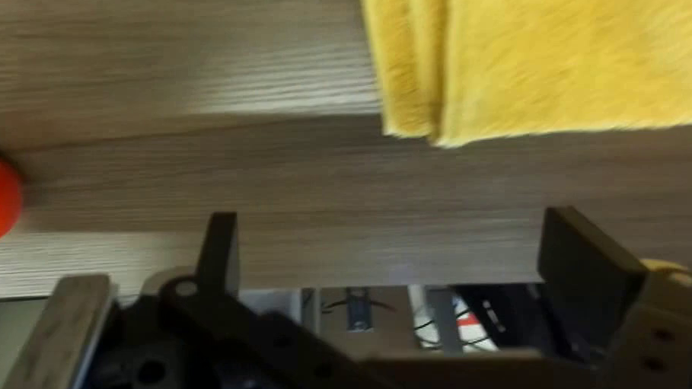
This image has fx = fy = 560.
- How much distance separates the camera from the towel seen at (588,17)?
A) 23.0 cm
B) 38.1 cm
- A
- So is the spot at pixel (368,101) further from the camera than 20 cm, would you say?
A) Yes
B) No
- A
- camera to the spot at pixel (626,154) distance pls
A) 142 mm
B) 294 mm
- B
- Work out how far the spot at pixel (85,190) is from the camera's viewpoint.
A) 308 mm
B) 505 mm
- A
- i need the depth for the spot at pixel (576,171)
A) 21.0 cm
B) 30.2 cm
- B
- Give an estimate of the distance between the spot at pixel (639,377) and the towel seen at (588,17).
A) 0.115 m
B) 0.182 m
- B
